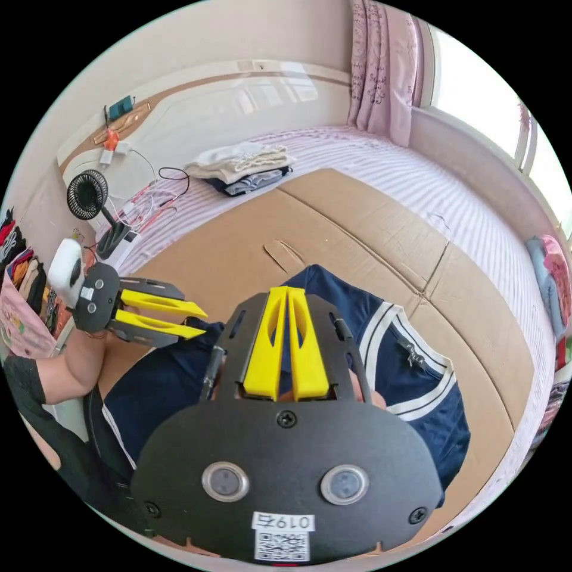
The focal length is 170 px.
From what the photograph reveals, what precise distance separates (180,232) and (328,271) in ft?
2.599

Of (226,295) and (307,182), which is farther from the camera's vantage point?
(307,182)

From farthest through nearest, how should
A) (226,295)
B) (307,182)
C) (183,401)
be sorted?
1. (307,182)
2. (226,295)
3. (183,401)

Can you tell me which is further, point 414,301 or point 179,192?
point 179,192

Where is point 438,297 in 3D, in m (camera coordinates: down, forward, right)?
(0.019, 0.500, 0.585)

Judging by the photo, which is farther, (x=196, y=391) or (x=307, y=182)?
(x=307, y=182)

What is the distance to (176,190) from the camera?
0.986m

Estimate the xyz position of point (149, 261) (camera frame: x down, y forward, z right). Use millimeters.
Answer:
(-156, 667, -704)

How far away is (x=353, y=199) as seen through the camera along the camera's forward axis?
0.783 meters

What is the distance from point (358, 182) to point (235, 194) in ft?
2.543

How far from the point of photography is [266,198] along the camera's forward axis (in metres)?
0.829

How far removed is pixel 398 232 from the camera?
65.9 centimetres

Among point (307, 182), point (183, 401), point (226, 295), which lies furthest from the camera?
point (307, 182)

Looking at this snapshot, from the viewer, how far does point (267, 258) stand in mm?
623

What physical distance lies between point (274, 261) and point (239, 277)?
0.139 meters

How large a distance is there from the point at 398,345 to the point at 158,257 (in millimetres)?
1057

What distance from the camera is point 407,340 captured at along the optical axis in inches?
16.70

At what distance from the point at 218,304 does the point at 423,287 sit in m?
0.764

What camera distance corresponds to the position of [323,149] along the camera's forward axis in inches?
49.01

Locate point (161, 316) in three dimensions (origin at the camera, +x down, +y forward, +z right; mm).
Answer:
(90, 507, -467)

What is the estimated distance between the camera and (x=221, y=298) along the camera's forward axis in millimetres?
553

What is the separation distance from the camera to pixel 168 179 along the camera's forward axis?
1.043 m

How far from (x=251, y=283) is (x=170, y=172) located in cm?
151.0
